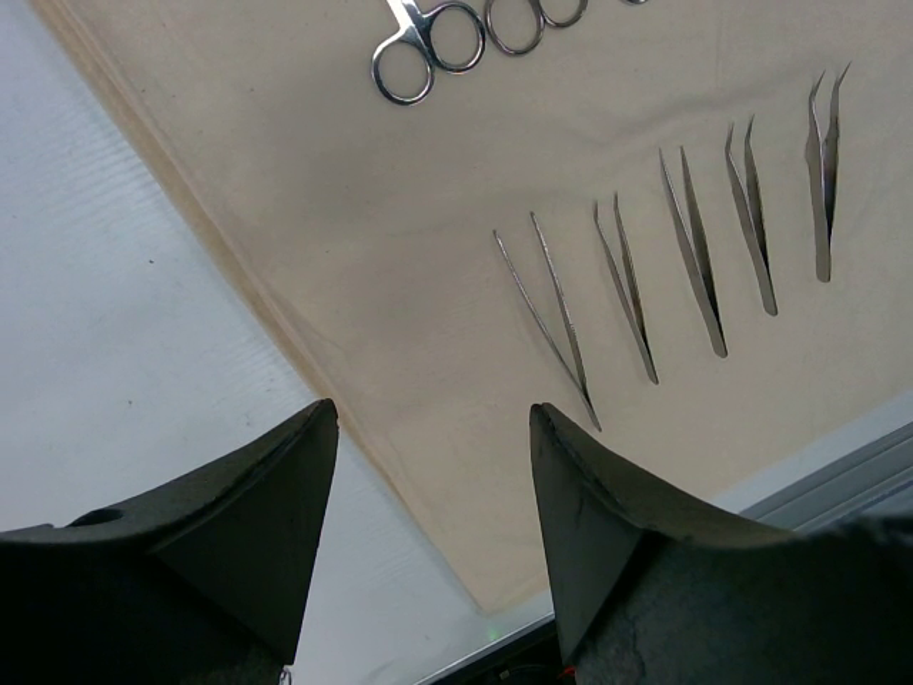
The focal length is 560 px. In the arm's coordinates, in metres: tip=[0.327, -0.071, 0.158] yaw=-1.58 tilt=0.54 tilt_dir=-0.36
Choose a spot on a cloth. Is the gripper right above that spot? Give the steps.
Cloth: at (347, 207)
Going straight down, the gripper lands at: (390, 278)
Offset right in the picture ≈ -0.018 m
Offset up in the picture ≈ 0.035 m
Picture right, in the arm's axes = (cos(yaw), sin(yaw)) = (cos(-1.58), sin(-1.58)) = (-0.009, -1.000)
Picture up, in the arm's axes = (-sin(yaw), cos(yaw)) = (1.000, -0.009)
Move = offset right * picture right + offset up * picture up = -0.018 * (-0.009, -1.000) + 0.035 * (1.000, -0.009) = (0.035, 0.018) m
New position = tip + move = (0.327, -0.071) + (0.035, 0.018) = (0.362, -0.053) m
Distance to move = sqrt(0.035^2 + 0.018^2) = 0.039 m
Lined up (within 0.02 m)? 0.039 >= 0.02, so no
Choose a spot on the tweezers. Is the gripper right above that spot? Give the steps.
Tweezers: at (578, 378)
Going straight down, the gripper lands at: (390, 278)
Offset right in the picture ≈ 0.107 m
Offset up in the picture ≈ -0.066 m
Picture right, in the arm's axes = (cos(yaw), sin(yaw)) = (cos(-1.58), sin(-1.58)) = (-0.009, -1.000)
Picture up, in the arm's axes = (-sin(yaw), cos(yaw)) = (1.000, -0.009)
Move = offset right * picture right + offset up * picture up = 0.107 * (-0.009, -1.000) + (-0.066) * (1.000, -0.009) = (-0.067, -0.106) m
New position = tip + move = (0.327, -0.071) + (-0.067, -0.106) = (0.260, -0.177) m
Distance to move = sqrt((-0.067)^2 + (-0.106)^2) = 0.125 m
Lined up (within 0.02 m)? 0.125 >= 0.02, so no
